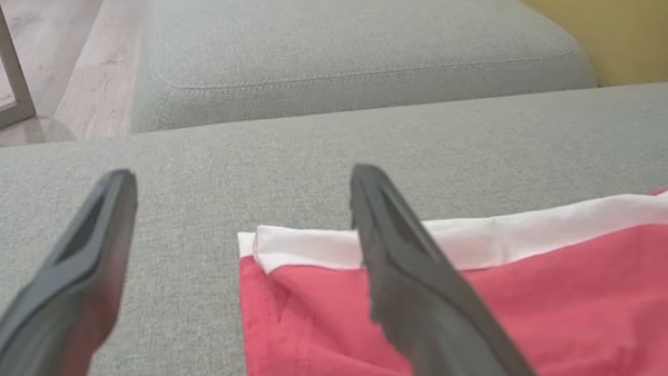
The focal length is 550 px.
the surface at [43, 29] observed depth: 167.9 centimetres.
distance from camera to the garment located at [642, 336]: 22.8 centimetres.
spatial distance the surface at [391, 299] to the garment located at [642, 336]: 18.1 centimetres.
